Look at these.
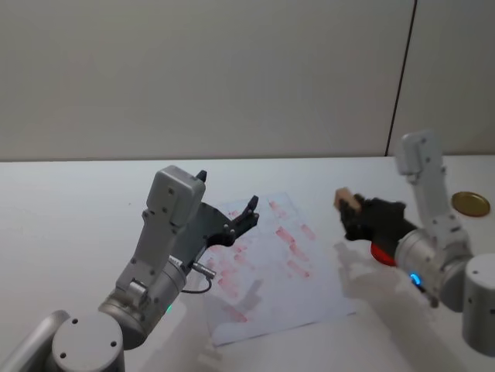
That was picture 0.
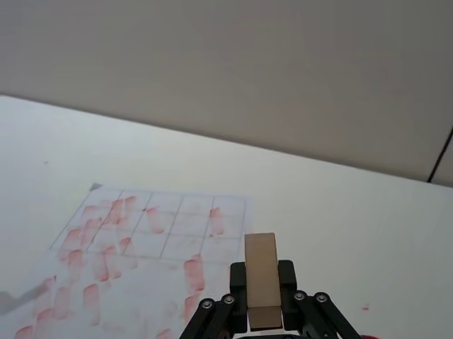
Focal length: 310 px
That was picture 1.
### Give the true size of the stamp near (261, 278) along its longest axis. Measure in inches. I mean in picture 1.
2.0

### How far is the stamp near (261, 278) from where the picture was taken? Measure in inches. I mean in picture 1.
6.4

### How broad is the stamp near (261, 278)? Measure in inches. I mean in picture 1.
0.7

